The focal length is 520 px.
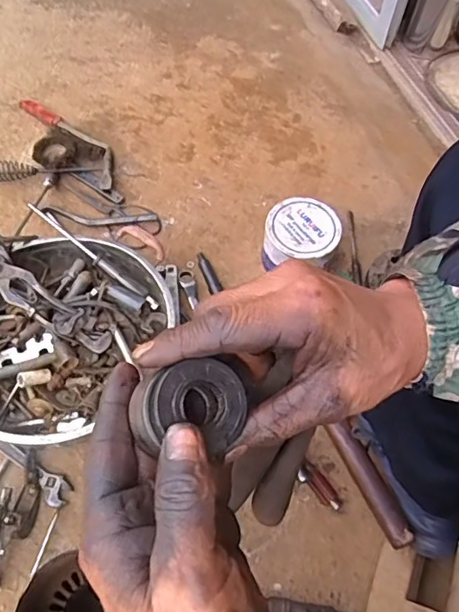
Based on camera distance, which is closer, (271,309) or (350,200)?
(271,309)

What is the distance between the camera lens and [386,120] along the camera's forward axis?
3.842ft

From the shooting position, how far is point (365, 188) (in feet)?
3.325

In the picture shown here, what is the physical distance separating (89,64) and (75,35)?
117 millimetres

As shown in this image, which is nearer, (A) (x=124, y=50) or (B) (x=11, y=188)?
(B) (x=11, y=188)

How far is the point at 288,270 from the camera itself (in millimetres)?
258

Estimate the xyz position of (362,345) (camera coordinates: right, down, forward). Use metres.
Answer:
(0.064, 0.018, 0.250)

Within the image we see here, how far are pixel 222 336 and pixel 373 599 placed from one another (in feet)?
1.934

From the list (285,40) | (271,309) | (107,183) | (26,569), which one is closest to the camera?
(271,309)

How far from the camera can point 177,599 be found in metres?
0.194

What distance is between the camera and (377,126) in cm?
113.8

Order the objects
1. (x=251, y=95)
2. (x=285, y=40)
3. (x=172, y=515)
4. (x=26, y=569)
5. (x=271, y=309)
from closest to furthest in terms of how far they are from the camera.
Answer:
(x=172, y=515) < (x=271, y=309) < (x=26, y=569) < (x=251, y=95) < (x=285, y=40)

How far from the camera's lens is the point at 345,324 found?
0.795 feet

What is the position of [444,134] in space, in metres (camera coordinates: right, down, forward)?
(0.506, -0.403, 1.193)

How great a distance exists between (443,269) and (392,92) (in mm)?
1159

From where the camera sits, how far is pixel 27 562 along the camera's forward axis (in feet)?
2.286

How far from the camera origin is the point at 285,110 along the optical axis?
1121 mm

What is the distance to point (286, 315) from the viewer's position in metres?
0.236

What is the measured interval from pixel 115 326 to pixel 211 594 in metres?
0.583

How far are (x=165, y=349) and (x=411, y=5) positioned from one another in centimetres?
147.1

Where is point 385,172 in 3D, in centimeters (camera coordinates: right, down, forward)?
(32.1, -27.5, 104.4)

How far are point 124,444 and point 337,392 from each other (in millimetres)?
105
